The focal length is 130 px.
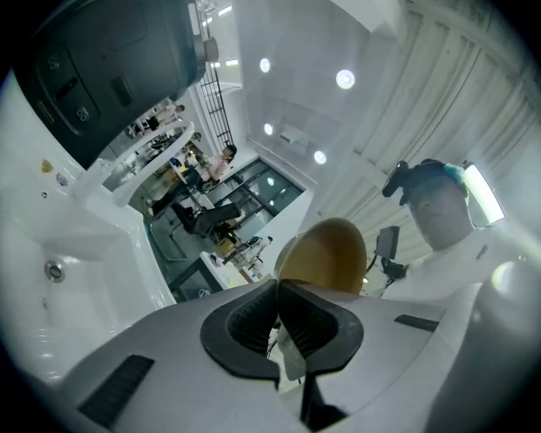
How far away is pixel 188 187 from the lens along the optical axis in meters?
1.646

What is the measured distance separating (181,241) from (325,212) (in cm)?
304.2

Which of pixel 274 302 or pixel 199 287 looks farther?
pixel 199 287

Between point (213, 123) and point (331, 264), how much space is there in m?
6.028

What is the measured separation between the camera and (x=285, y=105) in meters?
3.655

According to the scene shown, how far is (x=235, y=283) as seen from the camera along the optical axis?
41.49 inches

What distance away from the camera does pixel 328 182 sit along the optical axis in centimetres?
204.9

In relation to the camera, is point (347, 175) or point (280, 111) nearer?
point (347, 175)

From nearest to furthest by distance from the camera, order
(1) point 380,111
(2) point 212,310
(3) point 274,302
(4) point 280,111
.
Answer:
(2) point 212,310
(3) point 274,302
(1) point 380,111
(4) point 280,111

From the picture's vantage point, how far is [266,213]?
211.59 inches

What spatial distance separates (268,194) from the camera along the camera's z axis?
5683 millimetres

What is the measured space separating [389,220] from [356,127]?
1555 millimetres

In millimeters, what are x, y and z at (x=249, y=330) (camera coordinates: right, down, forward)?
(-14, 72, 69)

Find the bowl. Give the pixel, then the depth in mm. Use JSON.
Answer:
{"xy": [327, 255], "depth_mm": 136}

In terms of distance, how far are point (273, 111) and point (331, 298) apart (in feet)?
18.601

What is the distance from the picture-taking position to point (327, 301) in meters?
0.066

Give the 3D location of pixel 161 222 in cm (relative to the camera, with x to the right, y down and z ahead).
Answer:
(-166.5, 9.5, 171.6)

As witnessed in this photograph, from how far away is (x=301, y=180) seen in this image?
548.5 cm
